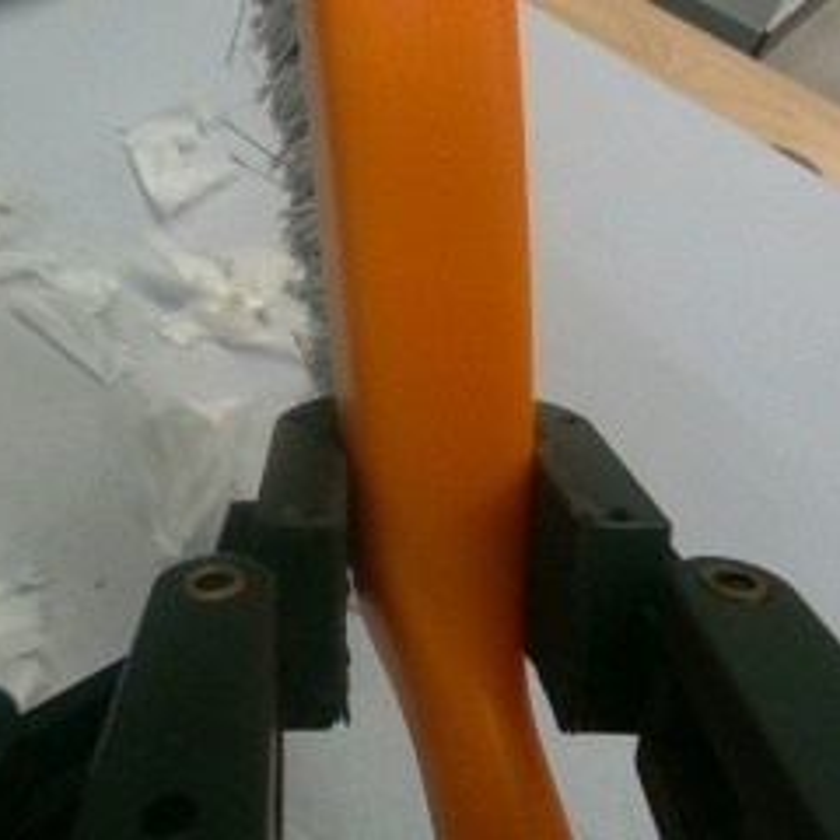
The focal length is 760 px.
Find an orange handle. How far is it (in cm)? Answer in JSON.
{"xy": [407, 61], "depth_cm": 7.8}
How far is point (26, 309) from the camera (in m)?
0.26
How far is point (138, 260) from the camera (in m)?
0.28
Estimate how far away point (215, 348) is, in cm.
25.6
